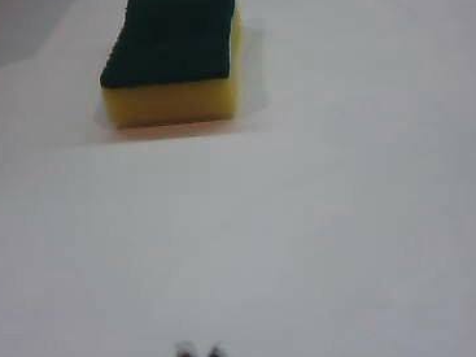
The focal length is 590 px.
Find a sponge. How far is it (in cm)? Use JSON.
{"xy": [169, 70], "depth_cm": 31.5}
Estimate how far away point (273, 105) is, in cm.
32.9
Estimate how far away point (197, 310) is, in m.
0.232
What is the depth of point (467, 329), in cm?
21.4
